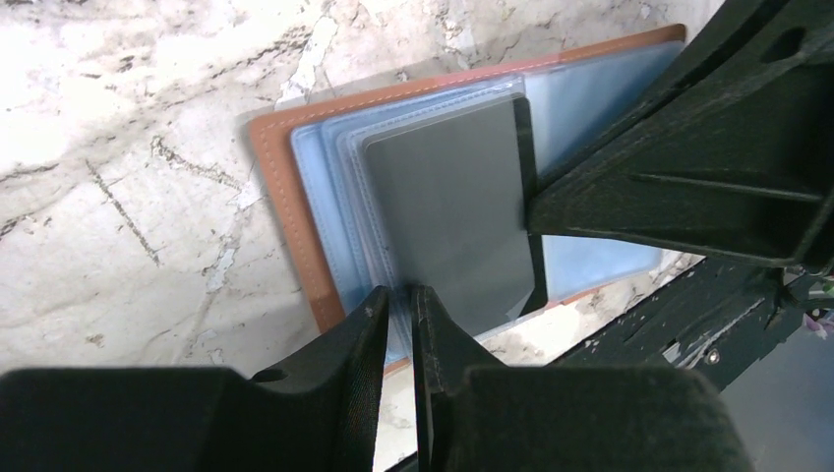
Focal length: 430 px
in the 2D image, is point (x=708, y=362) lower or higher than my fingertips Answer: Lower
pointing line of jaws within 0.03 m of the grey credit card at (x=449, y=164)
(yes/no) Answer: No
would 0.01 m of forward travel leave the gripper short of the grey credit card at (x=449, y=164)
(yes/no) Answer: Yes
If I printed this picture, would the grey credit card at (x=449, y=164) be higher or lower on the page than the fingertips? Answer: Higher
